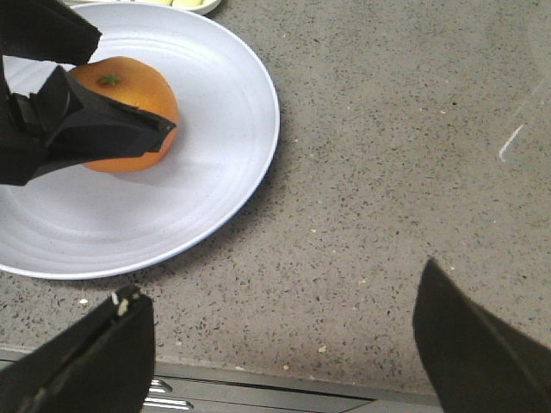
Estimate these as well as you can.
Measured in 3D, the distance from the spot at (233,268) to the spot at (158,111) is 10.3 cm.
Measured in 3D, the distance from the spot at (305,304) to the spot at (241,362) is 4.8 cm.
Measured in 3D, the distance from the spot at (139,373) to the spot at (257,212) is 17.5 cm.
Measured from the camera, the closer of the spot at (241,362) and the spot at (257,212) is the spot at (241,362).
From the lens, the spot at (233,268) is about 25.5 cm away.
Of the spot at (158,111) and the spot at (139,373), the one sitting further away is the spot at (158,111).
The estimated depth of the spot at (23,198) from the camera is 27.3 cm.
